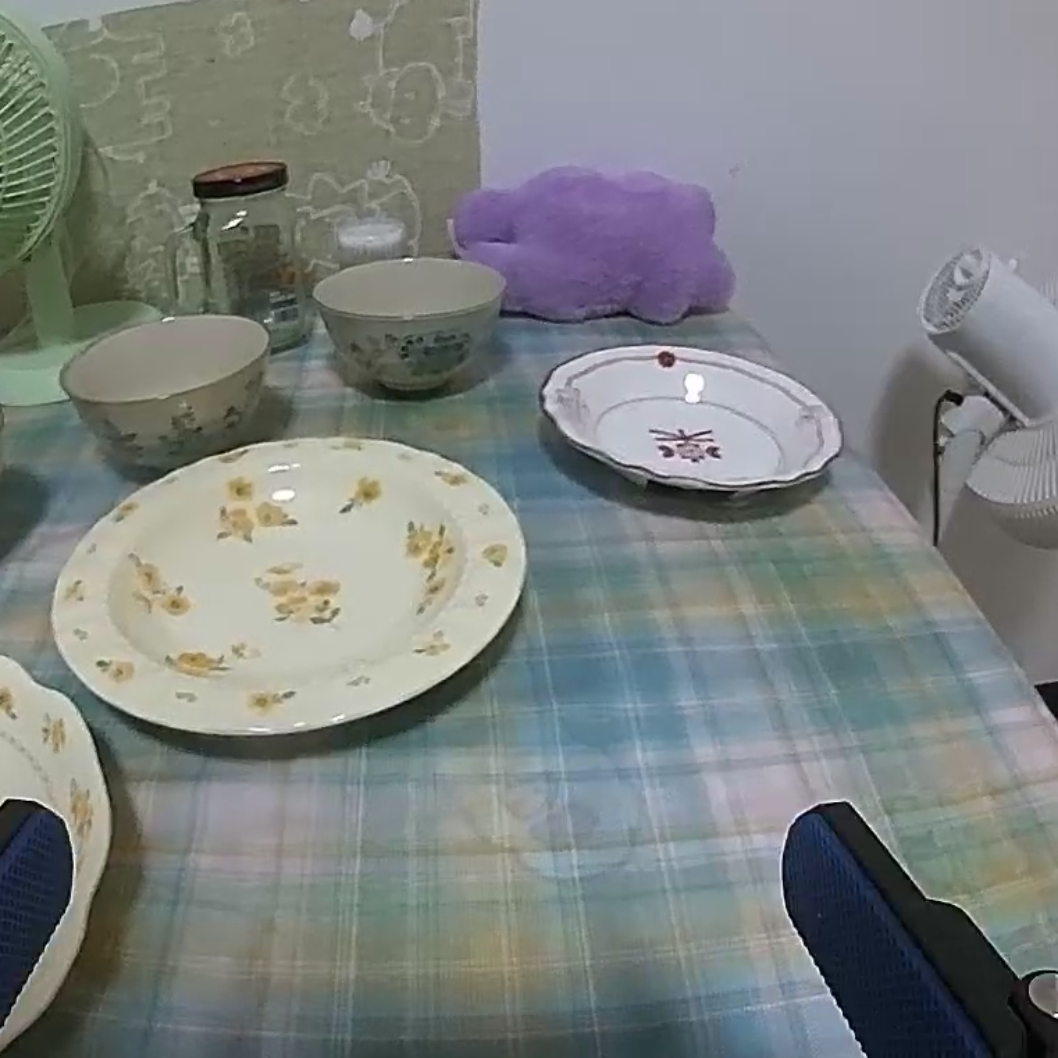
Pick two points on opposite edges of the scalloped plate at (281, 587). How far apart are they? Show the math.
Real size ≈ 20.1 cm
Opposite edges: (56, 638), (521, 535)
Size in the image = √((521 − 56)² + (638 − 535)²) = 476 px
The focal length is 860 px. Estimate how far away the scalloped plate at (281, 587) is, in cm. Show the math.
Depth = focal length × real size / size in the image = 860 × 20.1 / 476 = 36.3 cm
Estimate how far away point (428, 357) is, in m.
0.51
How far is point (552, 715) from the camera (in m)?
0.33
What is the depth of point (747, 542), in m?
0.41
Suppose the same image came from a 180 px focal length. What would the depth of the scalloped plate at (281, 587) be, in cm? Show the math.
Depth = focal length × real size / size in the image = 180 × 20.1 / 476 = 7.6 cm
